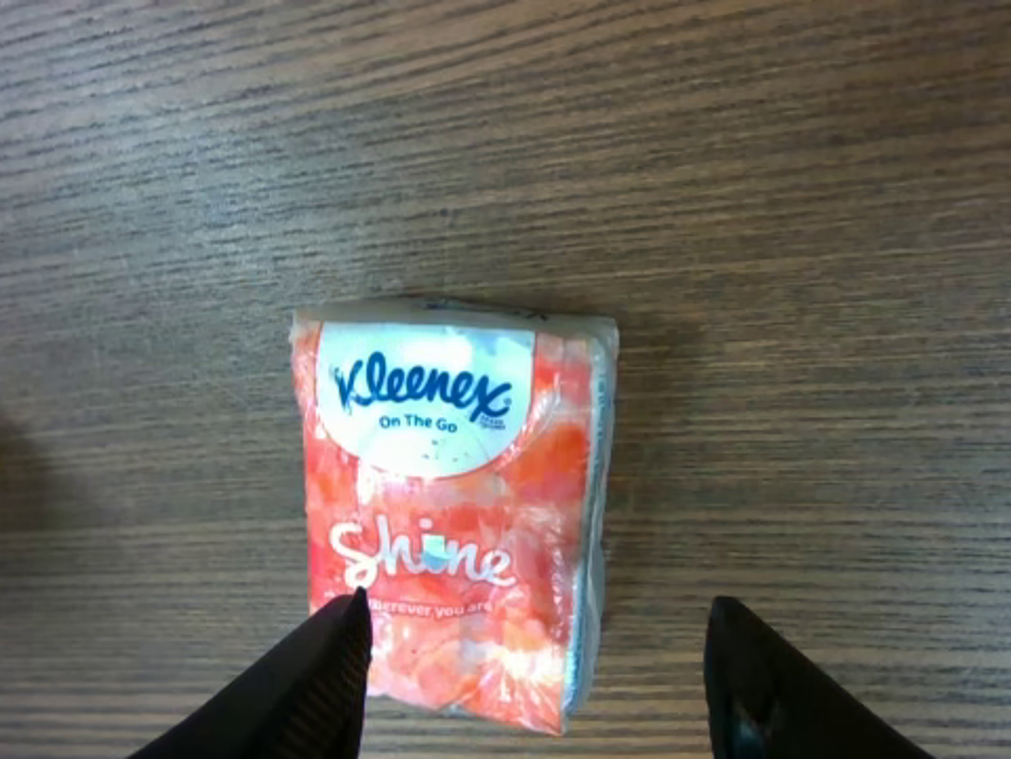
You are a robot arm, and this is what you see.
the Kleenex pack near (x=449, y=507) width:
5.2 cm
true length of the Kleenex pack near (x=449, y=507):
7.5 cm
camera range to the desk near (x=923, y=211):
11.4 cm
true distance the Kleenex pack near (x=449, y=507) to the desk near (x=923, y=211):
9.4 cm
